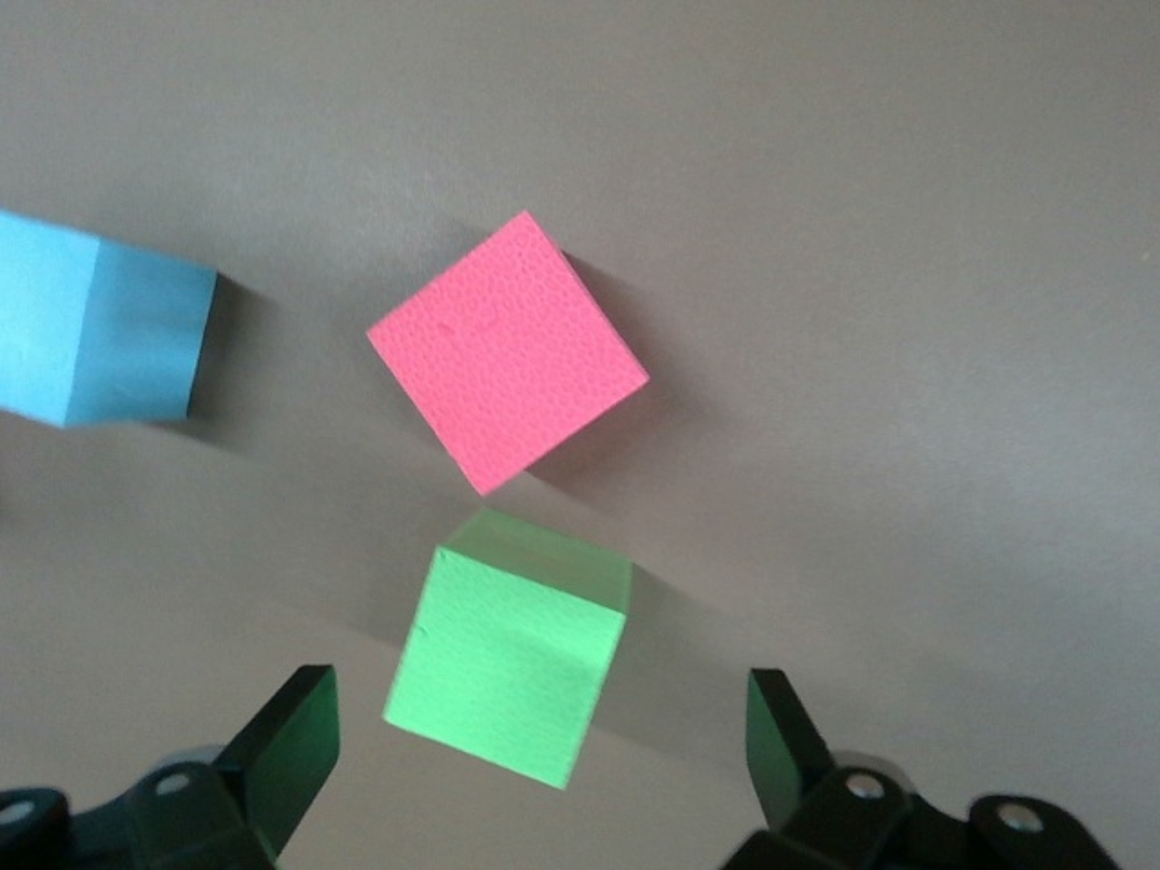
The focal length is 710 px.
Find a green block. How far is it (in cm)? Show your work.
Position in the image: (510, 651)
Edge pixels: (417, 610), (605, 676)
Apparent span = sqrt((605 - 417)^2 + (676 - 610)^2) = 199 px
Real span: about 6.0 cm
Depth = focal length * real span / apparent span = 710 * 6.0 / 199 = 21.4 cm
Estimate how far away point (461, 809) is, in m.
0.285
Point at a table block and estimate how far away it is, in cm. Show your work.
Position in the image: (504, 352)
Edge pixels: (423, 412), (589, 294)
Apparent span = sqrt((589 - 423)^2 + (412 - 294)^2) = 204 px
Real span: about 6.0 cm
Depth = focal length * real span / apparent span = 710 * 6.0 / 204 = 20.9 cm
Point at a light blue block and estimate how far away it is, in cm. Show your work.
Position in the image: (102, 318)
Edge pixels: (68, 424), (109, 242)
Apparent span = sqrt((109 - 68)^2 + (424 - 242)^2) = 187 px
Real span: about 6.0 cm
Depth = focal length * real span / apparent span = 710 * 6.0 / 187 = 22.8 cm
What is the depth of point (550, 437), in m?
0.204
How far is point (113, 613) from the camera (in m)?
0.292
